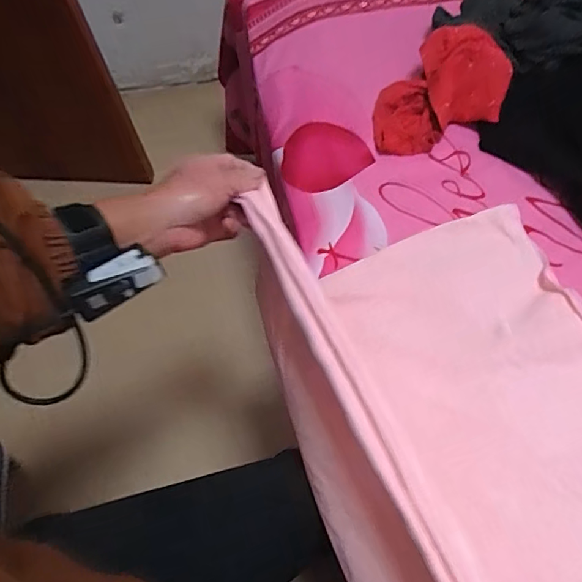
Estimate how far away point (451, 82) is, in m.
0.71
